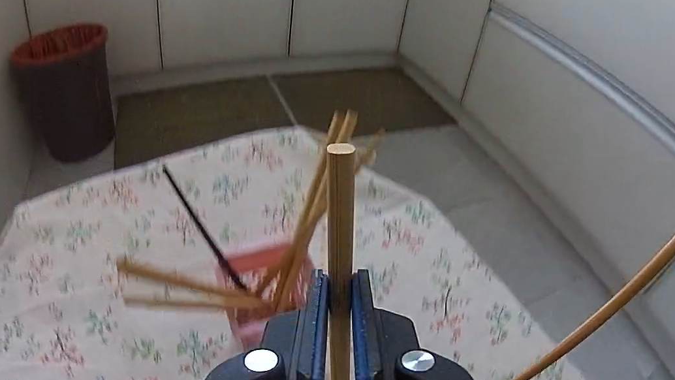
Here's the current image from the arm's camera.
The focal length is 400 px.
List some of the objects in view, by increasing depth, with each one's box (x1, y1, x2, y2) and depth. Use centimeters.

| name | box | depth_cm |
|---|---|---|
| brown trash bin | [10, 24, 115, 163] | 71.1 |
| green floor mat | [114, 77, 291, 168] | 101.5 |
| green floor mat | [274, 69, 454, 136] | 127.0 |

